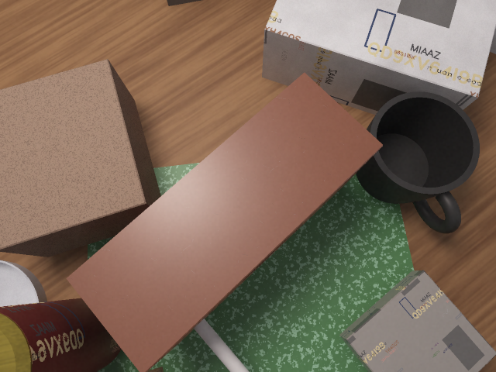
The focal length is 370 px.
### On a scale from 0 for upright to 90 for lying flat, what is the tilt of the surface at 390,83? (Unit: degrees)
0 deg.

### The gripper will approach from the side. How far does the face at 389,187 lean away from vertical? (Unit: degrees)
2 deg.

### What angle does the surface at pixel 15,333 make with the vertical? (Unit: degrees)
45 deg.

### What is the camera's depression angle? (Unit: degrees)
76 deg.

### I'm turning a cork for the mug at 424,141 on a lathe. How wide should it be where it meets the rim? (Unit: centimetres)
7 cm.

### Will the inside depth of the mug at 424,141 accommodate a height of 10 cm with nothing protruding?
No.

